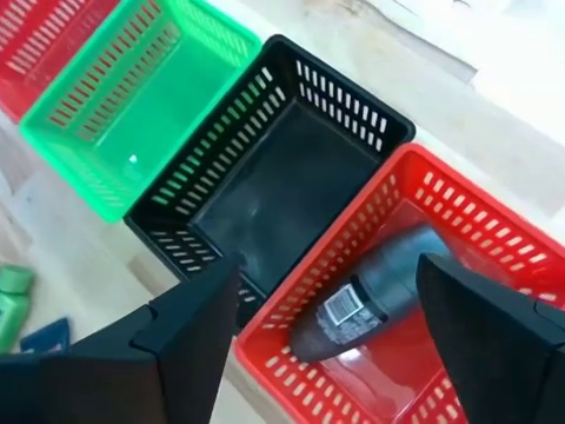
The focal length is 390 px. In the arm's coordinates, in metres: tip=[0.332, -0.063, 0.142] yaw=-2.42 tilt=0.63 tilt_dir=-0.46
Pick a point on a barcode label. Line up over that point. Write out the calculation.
Barcode label: at (343, 305)
Going straight down, the gripper lands at: (373, 284)
Offset right in the picture ≈ -0.018 m
Offset up in the picture ≈ -0.012 m
Picture right, in the arm's axes = (cos(yaw), sin(yaw)) = (cos(-2.42), sin(-2.42)) = (-0.751, -0.661)
Picture up, in the arm's axes = (-sin(yaw), cos(yaw)) = (0.661, -0.751)
Move = offset right × picture right + offset up × picture up = -0.018 × (-0.751, -0.661) + (-0.012) × (0.661, -0.751) = (0.006, 0.021) m
Goal = tip + move = (0.332, -0.063) + (0.006, 0.021) = (0.338, -0.042) m
Length of the move = √(0.006² + 0.021²) = 0.022 m
Lined up already (within 0.02 m)? 0.022 ≥ 0.02, so no
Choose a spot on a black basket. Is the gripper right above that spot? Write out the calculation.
Black basket: at (298, 136)
Going straight down, the gripper lands at: (373, 284)
Offset right in the picture ≈ -0.054 m
Offset up in the picture ≈ 0.110 m
Picture right, in the arm's axes = (cos(yaw), sin(yaw)) = (cos(-2.42), sin(-2.42)) = (-0.751, -0.661)
Picture up, in the arm's axes = (-sin(yaw), cos(yaw)) = (0.661, -0.751)
Move = offset right × picture right + offset up × picture up = -0.054 × (-0.751, -0.661) + 0.110 × (0.661, -0.751) = (0.113, -0.047) m
Goal = tip + move = (0.332, -0.063) + (0.113, -0.047) = (0.445, -0.110) m
Length of the move = √(0.113² + (-0.047)²) = 0.122 m
Lined up (within 0.02 m)? 0.122 ≥ 0.02, so no
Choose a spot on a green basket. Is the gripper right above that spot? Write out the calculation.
Green basket: at (112, 119)
Going straight down, the gripper lands at: (373, 284)
Offset right in the picture ≈ -0.210 m
Offset up in the picture ≈ 0.135 m
Picture right, in the arm's axes = (cos(yaw), sin(yaw)) = (cos(-2.42), sin(-2.42)) = (-0.751, -0.661)
Picture up, in the arm's axes = (-sin(yaw), cos(yaw)) = (0.661, -0.751)
Move = offset right × picture right + offset up × picture up = -0.210 × (-0.751, -0.661) + 0.135 × (0.661, -0.751) = (0.247, 0.037) m
Goal = tip + move = (0.332, -0.063) + (0.247, 0.037) = (0.579, -0.026) m
Length of the move = √(0.247² + 0.037²) = 0.250 m
Lined up (within 0.02 m)? 0.250 ≥ 0.02, so no
